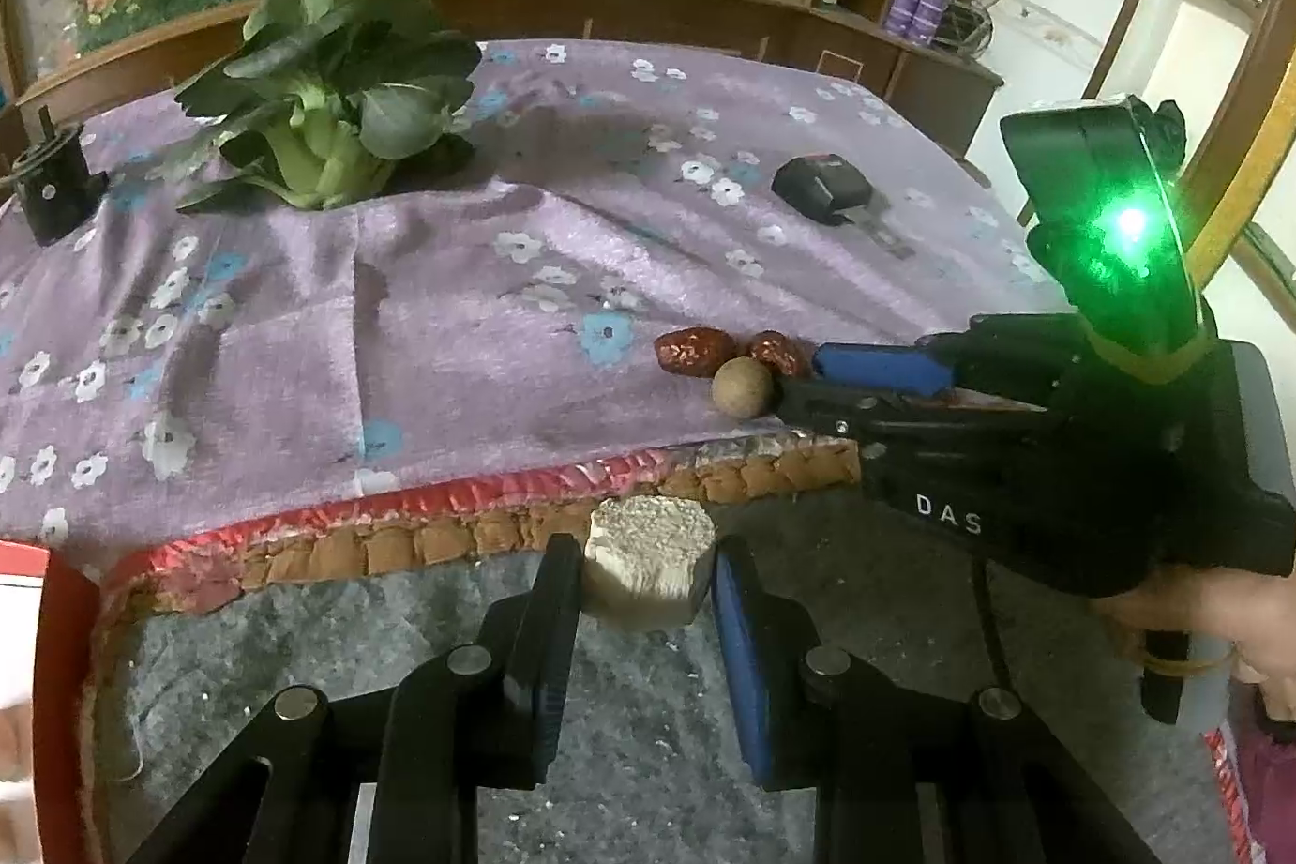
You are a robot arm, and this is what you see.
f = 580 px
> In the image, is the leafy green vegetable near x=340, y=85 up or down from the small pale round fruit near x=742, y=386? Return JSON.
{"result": "up"}
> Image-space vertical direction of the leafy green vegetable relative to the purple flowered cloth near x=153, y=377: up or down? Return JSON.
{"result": "up"}
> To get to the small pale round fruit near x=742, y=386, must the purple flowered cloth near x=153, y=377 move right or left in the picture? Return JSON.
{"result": "right"}
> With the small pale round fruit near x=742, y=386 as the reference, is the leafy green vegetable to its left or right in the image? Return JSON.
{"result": "left"}
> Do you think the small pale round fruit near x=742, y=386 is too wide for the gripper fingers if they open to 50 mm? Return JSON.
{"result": false}
